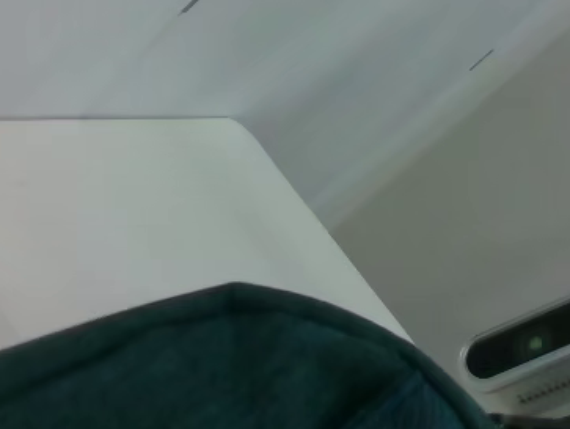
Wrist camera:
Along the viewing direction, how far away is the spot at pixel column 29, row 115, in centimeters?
Roughly 58.4 cm.

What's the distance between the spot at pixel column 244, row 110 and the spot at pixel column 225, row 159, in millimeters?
Roughly 73 mm.

